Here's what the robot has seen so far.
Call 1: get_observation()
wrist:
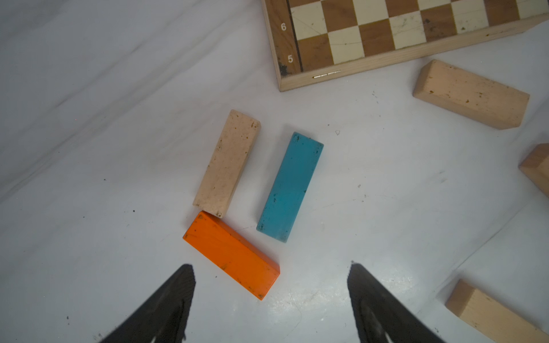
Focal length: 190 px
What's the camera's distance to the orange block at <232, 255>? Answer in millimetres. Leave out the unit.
172
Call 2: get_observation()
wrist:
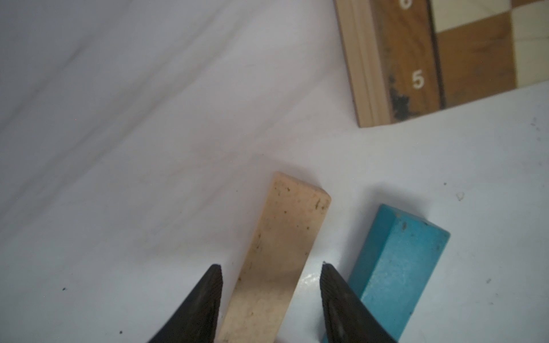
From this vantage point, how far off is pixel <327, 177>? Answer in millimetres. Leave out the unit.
104
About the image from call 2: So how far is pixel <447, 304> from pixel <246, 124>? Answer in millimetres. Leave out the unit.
152
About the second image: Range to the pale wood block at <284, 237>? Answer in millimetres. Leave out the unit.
95
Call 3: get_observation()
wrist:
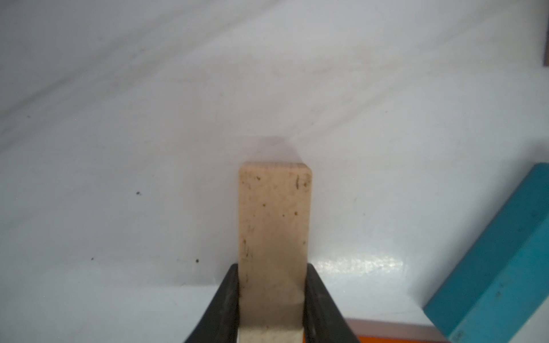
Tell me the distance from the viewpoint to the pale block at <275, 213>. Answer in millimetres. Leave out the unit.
76
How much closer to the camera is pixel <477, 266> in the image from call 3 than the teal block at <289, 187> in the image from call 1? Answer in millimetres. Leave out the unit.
81
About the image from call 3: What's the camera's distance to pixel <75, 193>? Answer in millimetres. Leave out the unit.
87
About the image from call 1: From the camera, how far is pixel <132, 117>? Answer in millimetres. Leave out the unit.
188
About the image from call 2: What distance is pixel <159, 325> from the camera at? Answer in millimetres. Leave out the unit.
116
